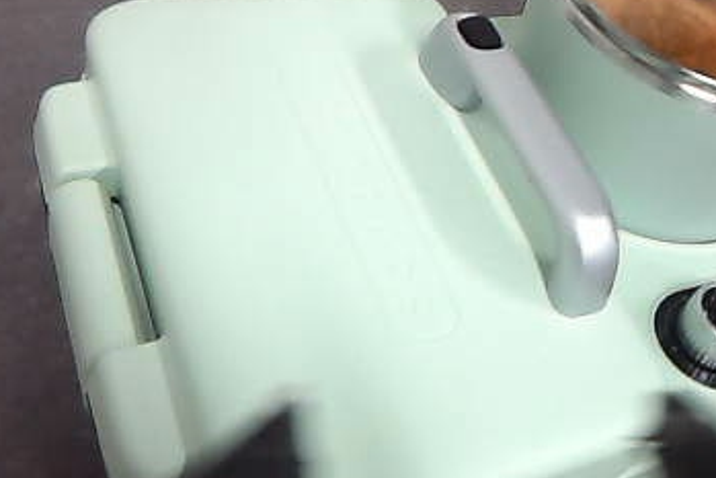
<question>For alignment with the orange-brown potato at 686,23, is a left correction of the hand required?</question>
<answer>No.</answer>
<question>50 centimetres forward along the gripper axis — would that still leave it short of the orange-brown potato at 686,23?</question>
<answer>No.</answer>
